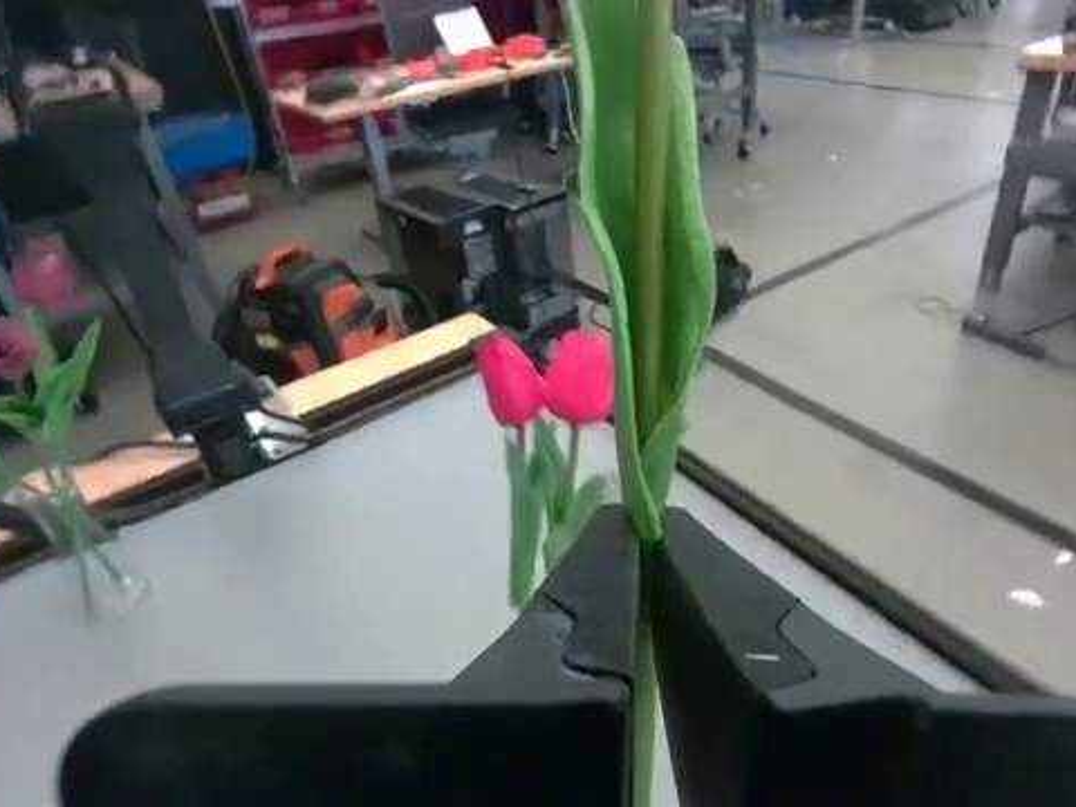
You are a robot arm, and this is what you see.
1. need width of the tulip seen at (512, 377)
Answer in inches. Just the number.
1.1
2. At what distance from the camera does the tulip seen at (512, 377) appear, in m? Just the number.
0.357
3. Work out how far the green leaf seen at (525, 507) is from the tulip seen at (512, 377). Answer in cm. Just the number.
7.0
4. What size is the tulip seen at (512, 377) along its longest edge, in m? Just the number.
0.048
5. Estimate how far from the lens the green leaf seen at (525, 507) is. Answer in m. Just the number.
0.378
